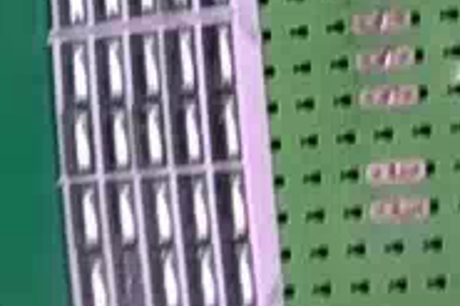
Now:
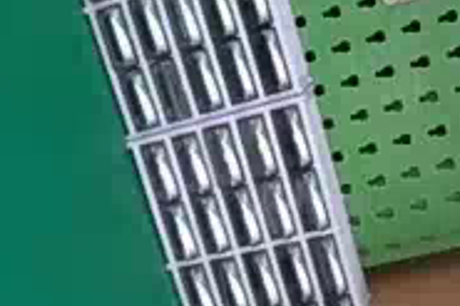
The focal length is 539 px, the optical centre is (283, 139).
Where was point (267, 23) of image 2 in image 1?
[242, 237]
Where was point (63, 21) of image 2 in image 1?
[31, 195]
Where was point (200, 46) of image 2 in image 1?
[169, 244]
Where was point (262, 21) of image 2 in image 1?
[237, 234]
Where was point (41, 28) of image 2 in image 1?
[3, 207]
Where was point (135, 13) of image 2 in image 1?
[110, 196]
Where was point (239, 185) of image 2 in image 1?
out of view
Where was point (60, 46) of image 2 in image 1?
[21, 225]
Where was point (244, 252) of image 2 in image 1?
out of view
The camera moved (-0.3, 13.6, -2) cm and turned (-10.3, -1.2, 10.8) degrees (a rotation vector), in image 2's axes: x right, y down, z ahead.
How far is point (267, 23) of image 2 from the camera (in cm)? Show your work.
Match in image 1: (242, 237)
Lens distortion: small
With the camera's turn undone = (242, 237) rotated by (10.3, 1.2, -10.8) degrees = (264, 144)
Shift in y = 144 - 23 = 121 px
Pixels from centre = 144 - 139 = 5 px
Depth = (focal length × move down - pixels from centre × move ahead) / shift = (539 × 13.6 - 5 × (-2)) / 121 = (7330.4 - (-10)) / 121 = 7340.4 / 121 = 60.7 cm
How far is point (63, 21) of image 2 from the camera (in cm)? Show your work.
Match in image 1: (31, 195)
Lens distortion: small
With the camera's turn undone = (31, 195) rotated by (10.3, 1.2, -10.8) degrees = (53, 143)
Shift in y = 143 - 21 = 122 px
Pixels from centre = 143 - 139 = 4 px
Depth = (focal length × move down - pixels from centre × move ahead) / shift = (539 × 13.6 - 4 × (-2)) / 122 = (7330.4 - (-8)) / 122 = 7338.4 / 122 = 60.2 cm
